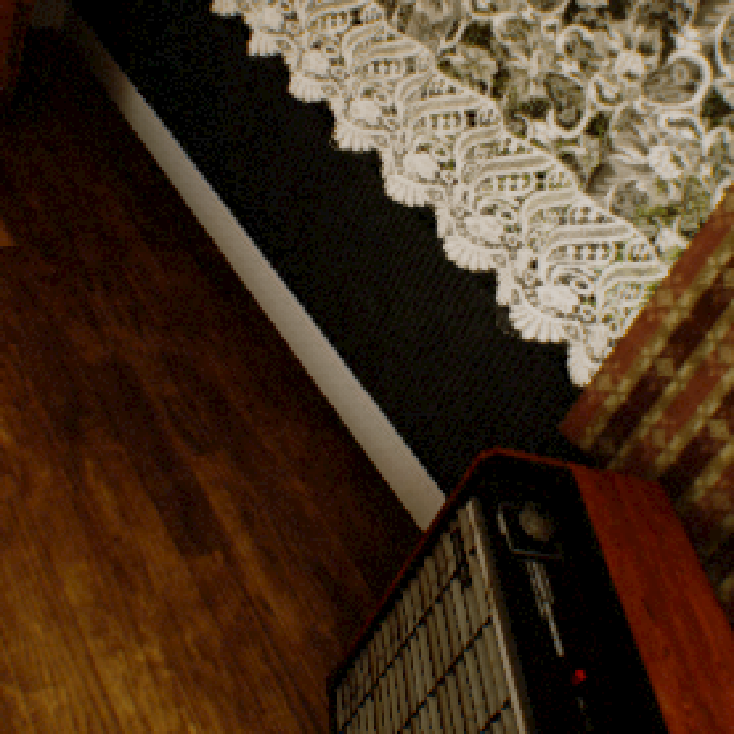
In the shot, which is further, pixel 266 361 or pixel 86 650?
pixel 266 361

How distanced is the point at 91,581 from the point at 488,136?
5.65 metres

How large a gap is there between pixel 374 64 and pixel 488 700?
663 centimetres

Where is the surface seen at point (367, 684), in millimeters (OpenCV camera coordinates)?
(7, 711, 2063)

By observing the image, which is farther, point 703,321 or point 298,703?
point 298,703

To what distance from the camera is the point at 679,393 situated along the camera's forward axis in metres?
1.92

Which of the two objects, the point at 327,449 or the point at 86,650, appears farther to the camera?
the point at 327,449

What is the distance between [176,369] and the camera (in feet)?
9.36

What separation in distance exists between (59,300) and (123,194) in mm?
752

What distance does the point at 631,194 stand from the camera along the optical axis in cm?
216

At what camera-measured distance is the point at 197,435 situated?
106 inches

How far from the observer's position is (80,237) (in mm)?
3149

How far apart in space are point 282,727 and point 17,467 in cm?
96

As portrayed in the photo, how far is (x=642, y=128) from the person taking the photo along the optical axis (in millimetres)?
2066

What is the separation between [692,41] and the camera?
6.33 ft

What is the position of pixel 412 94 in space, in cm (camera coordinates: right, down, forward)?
(15, -91, 270)

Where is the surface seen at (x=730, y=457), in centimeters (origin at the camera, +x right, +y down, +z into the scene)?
(79, 18, 185)

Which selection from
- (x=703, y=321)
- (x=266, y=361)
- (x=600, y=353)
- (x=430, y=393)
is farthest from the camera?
(x=266, y=361)

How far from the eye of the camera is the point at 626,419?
2040 millimetres

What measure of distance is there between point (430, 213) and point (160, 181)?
4.90ft

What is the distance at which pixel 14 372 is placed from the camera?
8.48 feet

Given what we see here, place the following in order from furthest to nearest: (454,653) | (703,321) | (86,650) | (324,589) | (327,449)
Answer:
(327,449) → (324,589) → (86,650) → (703,321) → (454,653)

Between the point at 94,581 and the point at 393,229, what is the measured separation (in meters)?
1.30
